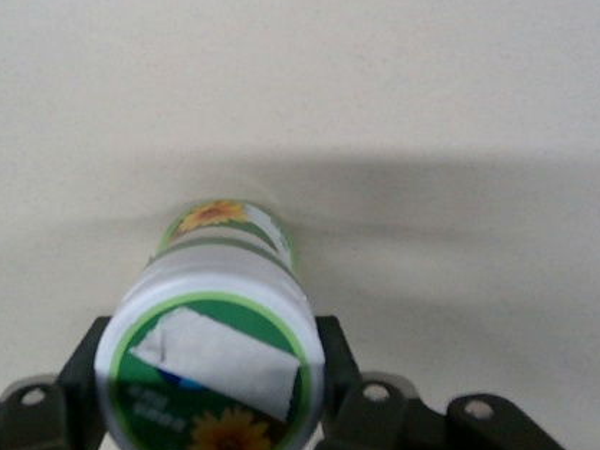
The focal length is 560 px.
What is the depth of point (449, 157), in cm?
20.4
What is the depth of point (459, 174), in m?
0.205
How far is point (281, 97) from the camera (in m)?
0.203
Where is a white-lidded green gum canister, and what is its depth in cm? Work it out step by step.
Pixel: (210, 357)
Edges: (98, 385), (313, 315)
Size in the image = √((313 − 98)² + (385 − 315)²) = 226 px
Physical size ≈ 5.1 cm
Depth = focal length × physical size ÷ size in the image = 560 × 5.1 ÷ 226 = 12.6 cm
